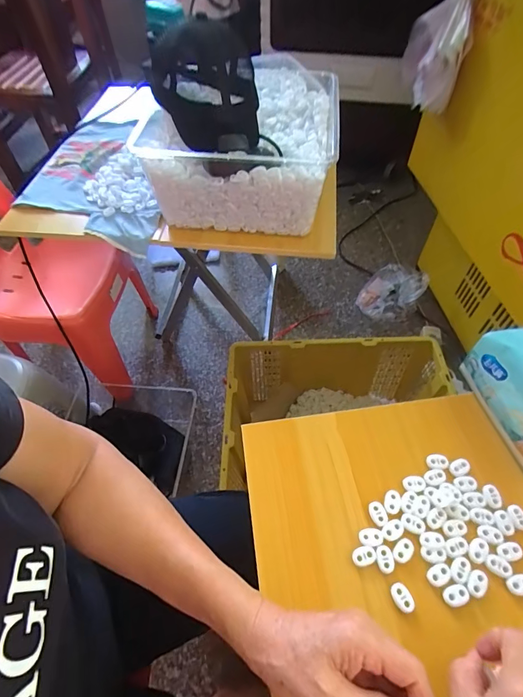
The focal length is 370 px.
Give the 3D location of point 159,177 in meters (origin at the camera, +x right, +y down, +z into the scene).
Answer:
(-0.153, -0.257, 0.554)

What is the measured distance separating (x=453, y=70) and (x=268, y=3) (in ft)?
2.120

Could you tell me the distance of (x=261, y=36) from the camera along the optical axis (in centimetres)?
122.6

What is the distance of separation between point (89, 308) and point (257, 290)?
0.566 meters

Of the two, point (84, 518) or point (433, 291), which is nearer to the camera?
point (84, 518)

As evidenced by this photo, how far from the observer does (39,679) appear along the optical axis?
0.193 m

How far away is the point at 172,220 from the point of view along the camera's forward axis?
0.624 metres

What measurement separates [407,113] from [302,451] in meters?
1.305

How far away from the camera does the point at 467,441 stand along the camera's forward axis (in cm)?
40.5

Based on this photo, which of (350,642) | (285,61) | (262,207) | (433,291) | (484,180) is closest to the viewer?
(350,642)

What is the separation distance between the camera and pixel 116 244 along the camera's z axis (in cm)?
62.4

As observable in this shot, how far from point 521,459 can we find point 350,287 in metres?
0.910

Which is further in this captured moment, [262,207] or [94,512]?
[262,207]

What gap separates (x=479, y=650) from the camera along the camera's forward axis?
294 mm

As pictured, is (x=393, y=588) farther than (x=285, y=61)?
No

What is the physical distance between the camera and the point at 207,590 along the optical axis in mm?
293

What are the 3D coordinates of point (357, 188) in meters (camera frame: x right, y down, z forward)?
(0.389, -0.650, 1.499)

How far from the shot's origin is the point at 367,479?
15.15 inches

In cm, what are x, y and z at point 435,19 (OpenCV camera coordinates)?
(37.2, -70.5, 79.2)

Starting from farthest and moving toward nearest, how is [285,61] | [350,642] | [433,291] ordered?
[433,291] → [285,61] → [350,642]

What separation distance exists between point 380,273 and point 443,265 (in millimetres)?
204

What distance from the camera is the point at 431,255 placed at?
120.6 cm

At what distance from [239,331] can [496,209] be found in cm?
81.7
